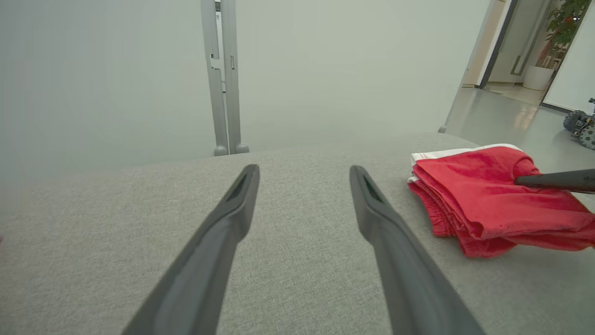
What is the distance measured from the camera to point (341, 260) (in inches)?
8.82

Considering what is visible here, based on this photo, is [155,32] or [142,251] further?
[155,32]

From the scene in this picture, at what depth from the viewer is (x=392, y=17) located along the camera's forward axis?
0.718 metres

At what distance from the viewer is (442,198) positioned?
263 mm

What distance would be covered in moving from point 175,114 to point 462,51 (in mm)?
1087

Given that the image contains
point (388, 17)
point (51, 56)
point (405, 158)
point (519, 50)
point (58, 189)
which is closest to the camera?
point (58, 189)

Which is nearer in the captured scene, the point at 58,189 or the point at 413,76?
the point at 58,189

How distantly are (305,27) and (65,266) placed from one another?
27.20 inches

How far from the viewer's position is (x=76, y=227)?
0.236m

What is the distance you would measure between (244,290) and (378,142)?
41.6cm

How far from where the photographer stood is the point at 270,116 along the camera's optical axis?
2.394 feet

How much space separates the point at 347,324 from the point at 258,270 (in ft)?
0.287

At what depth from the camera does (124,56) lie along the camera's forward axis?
524mm

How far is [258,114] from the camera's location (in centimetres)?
71.2

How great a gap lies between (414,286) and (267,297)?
0.531 feet

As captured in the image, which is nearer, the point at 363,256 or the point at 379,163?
the point at 363,256

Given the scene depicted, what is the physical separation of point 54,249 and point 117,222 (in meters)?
0.057

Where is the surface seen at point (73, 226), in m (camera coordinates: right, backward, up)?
(-0.244, -0.237, -0.074)

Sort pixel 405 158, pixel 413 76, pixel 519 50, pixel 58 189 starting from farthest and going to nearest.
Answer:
pixel 519 50, pixel 413 76, pixel 405 158, pixel 58 189

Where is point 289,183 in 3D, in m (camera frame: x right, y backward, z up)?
(-0.010, -0.332, -0.035)

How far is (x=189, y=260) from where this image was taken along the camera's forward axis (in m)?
0.061

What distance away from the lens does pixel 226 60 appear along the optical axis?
24.04 inches

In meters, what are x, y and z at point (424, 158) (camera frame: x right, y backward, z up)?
(0.188, -0.329, 0.001)
